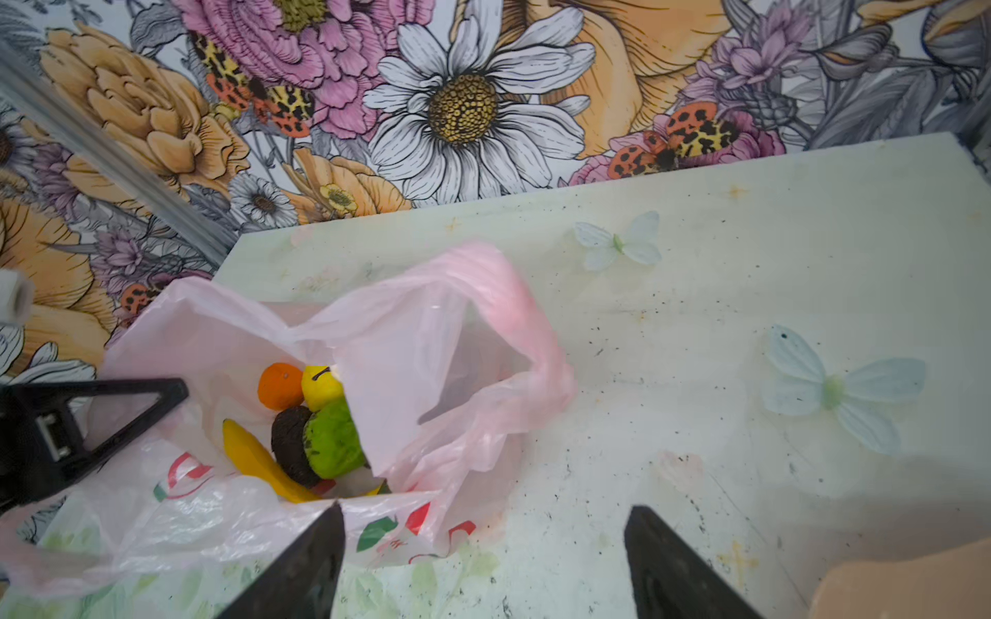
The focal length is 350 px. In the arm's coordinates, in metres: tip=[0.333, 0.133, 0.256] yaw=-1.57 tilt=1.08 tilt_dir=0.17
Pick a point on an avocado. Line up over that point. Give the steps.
Avocado: pixel (334, 439)
Going straight down, the gripper lands at: (574, 559)
Error right in the picture ~ -0.213 m
Error up in the picture ~ 0.089 m
Picture right, in the arm's axes = (cos(yaw), sin(yaw)) = (cos(-1.57), sin(-1.57)) = (0.001, -1.000)
Picture up, in the arm's axes = (-sin(yaw), cos(yaw)) = (1.000, 0.001)
Move = error right * picture right + error up * picture up = -0.213 * (0.001, -1.000) + 0.089 * (1.000, 0.001) = (0.089, 0.213) m
Target = tip + move = (0.333, 0.133) + (0.089, 0.213) = (0.422, 0.346) m
Length of the move = sqrt(0.089**2 + 0.213**2) = 0.231 m
Already lined up (within 0.02 m)? 0.231 >= 0.02, so no
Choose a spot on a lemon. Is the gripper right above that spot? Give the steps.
Lemon: pixel (320, 387)
Going straight down, the gripper lands at: (574, 559)
Error right in the picture ~ -0.250 m
Error up in the picture ~ 0.145 m
Picture right, in the arm's axes = (cos(yaw), sin(yaw)) = (cos(-1.57), sin(-1.57)) = (0.001, -1.000)
Picture up, in the arm's axes = (-sin(yaw), cos(yaw)) = (1.000, 0.001)
Move = error right * picture right + error up * picture up = -0.250 * (0.001, -1.000) + 0.145 * (1.000, 0.001) = (0.145, 0.250) m
Target = tip + move = (0.333, 0.133) + (0.145, 0.250) = (0.478, 0.383) m
Length of the move = sqrt(0.145**2 + 0.250**2) = 0.289 m
Lined up (within 0.02 m)? 0.289 >= 0.02, so no
